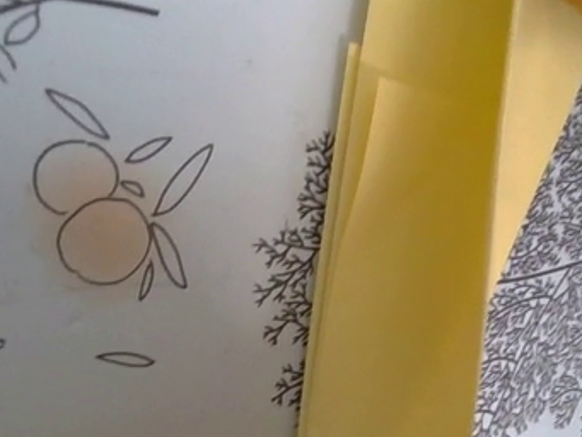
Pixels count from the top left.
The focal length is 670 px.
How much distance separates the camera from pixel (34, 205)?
It's 2.8 inches away.
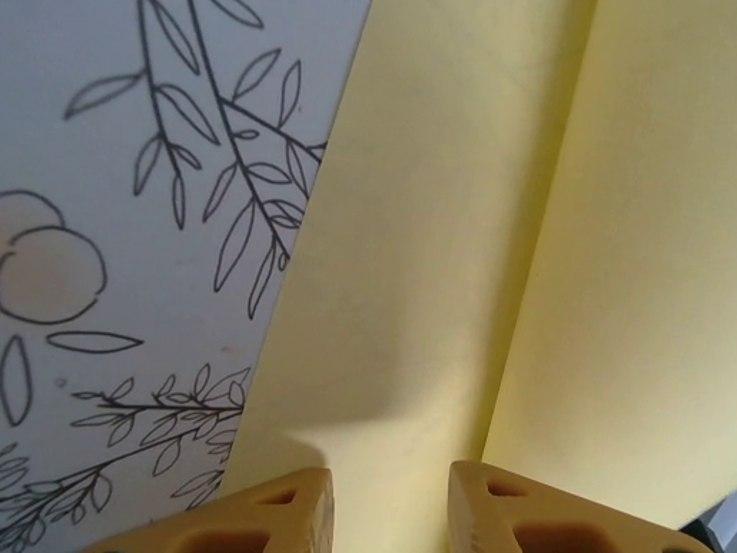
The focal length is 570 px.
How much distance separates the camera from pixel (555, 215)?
It's 4.0 inches away.
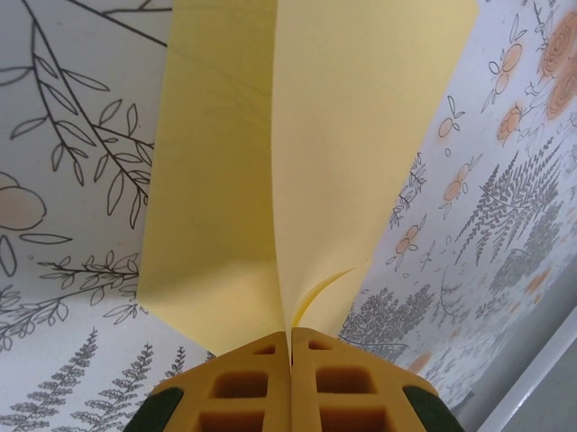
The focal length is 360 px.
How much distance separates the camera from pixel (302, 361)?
It's 2.9 inches away.
